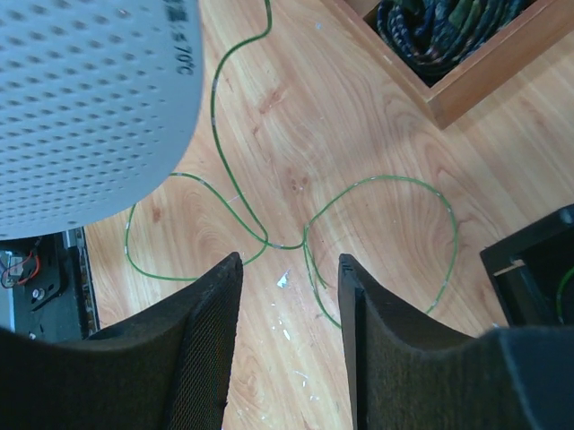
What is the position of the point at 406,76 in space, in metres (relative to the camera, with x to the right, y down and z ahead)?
(0.077, -0.089, 0.244)

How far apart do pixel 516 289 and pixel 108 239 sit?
0.408 meters

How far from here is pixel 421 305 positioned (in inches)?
10.11

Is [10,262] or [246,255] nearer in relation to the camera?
[246,255]

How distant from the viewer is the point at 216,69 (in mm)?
413

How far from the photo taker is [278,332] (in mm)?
309

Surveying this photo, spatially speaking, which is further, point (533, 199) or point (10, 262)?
point (10, 262)

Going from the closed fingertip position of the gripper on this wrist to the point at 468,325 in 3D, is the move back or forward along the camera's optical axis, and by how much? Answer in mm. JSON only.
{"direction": "forward", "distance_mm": 90}

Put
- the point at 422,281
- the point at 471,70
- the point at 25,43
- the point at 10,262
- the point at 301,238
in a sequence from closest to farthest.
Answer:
the point at 25,43, the point at 471,70, the point at 422,281, the point at 301,238, the point at 10,262

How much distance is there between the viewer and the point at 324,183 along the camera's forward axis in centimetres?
31.5

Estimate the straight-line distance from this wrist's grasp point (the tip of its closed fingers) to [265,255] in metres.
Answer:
0.183

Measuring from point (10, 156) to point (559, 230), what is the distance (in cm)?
20.3

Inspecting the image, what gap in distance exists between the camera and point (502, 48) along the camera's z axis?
22.4 cm

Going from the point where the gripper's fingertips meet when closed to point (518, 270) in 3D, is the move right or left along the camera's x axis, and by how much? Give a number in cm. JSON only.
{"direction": "right", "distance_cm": 11.8}

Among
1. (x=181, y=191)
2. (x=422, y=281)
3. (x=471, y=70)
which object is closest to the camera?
(x=471, y=70)

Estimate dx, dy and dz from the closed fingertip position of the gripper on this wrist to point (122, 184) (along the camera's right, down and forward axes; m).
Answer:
(-0.054, -0.028, -0.023)

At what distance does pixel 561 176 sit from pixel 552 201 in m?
0.017

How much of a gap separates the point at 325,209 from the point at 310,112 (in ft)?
0.296

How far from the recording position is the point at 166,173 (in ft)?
0.406

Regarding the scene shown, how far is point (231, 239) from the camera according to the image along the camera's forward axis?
35.4 centimetres

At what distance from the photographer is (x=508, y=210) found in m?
0.240

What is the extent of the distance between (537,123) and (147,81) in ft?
0.816

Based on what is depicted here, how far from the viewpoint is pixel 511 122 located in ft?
0.817

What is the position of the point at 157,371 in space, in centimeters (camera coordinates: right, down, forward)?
(-2.3, 2.8, 6.9)

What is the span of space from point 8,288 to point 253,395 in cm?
40.6

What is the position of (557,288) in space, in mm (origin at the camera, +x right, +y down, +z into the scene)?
(156, 43, 213)

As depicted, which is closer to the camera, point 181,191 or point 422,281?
point 422,281
